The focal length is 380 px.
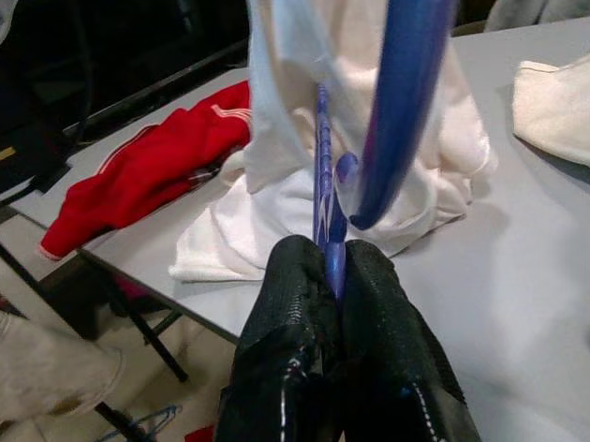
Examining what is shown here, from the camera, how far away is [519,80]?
0.422 m

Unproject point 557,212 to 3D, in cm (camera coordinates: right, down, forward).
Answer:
(18.3, -0.6, 26.0)

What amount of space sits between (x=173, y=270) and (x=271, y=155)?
141mm

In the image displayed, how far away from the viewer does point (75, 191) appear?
46.6 centimetres

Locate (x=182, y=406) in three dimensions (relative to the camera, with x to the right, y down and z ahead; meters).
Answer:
(-0.309, 0.510, 1.040)

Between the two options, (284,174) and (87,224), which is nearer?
(284,174)

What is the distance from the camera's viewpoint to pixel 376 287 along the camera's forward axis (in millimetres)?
71

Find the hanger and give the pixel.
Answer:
(324, 182)

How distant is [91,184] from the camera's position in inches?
18.39

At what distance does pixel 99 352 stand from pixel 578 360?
2.716 ft

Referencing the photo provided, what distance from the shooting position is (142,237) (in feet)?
1.387

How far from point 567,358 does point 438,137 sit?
0.144 metres

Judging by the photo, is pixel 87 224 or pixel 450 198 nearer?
pixel 450 198

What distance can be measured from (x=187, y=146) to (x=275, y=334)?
0.469m

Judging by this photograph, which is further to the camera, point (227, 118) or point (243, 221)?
point (227, 118)

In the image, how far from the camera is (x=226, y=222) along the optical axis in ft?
1.126

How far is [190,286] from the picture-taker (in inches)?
12.40

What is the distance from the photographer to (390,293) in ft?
0.228
